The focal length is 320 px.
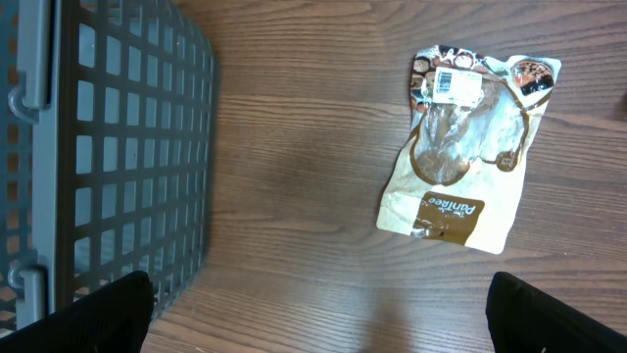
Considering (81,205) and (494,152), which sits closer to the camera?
(81,205)

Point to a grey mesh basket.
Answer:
(98, 147)

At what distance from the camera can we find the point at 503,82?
355 mm

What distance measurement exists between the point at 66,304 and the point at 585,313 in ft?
1.70

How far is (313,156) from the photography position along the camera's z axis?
0.43 meters

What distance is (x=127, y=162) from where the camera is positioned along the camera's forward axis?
0.27 metres

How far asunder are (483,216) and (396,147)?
0.429 feet

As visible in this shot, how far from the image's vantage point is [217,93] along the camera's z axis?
447 mm

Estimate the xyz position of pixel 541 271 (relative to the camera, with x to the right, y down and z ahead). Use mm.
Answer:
(272, 112, 379)

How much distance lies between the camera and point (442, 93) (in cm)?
37.0

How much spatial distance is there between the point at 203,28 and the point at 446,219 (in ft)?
1.36

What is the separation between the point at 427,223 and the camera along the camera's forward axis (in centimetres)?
38.5

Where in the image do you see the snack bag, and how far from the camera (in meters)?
[468,147], 0.366 meters

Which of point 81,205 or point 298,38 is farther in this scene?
point 298,38

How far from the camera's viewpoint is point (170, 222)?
357 millimetres

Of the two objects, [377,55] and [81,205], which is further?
[377,55]

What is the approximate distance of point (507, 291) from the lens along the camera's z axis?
0.271 feet

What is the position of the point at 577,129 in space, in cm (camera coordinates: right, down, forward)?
(30.1, -5.5, 36.1)

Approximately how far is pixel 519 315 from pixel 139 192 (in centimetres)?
30.3
